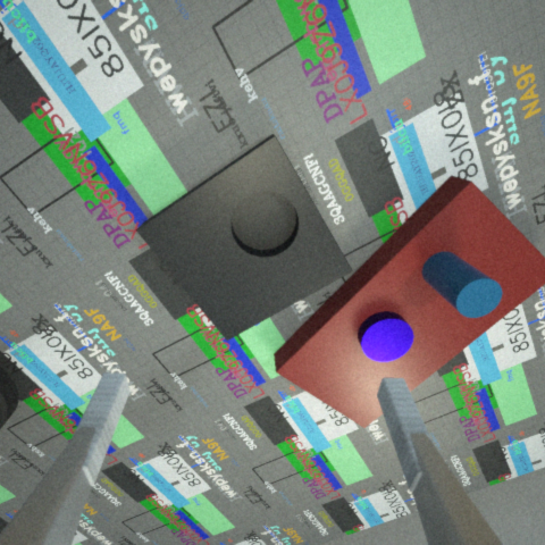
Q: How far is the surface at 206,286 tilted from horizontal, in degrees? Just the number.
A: 0
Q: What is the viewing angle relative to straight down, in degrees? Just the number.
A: 25
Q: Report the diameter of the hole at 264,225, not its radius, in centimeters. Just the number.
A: 5
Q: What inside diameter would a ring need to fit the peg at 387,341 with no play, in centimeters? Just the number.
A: 4
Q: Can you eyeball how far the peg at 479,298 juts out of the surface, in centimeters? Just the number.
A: 5
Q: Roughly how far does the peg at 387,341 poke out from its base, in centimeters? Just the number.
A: 1
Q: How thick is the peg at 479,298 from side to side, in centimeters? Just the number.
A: 3
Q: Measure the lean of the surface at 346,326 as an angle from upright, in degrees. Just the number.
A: 90
